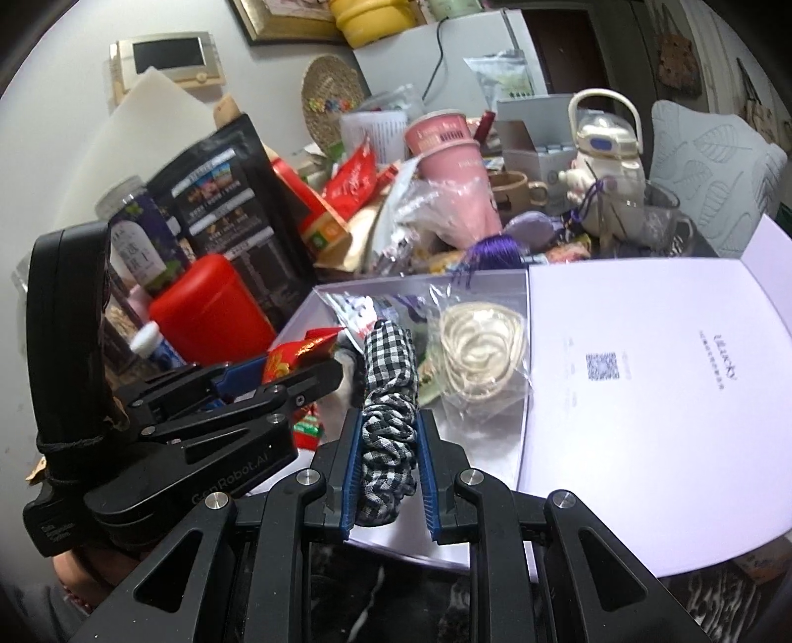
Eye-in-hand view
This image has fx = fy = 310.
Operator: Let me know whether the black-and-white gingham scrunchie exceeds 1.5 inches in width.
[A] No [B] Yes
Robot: A
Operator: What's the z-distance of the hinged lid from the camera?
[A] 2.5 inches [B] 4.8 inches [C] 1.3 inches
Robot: B
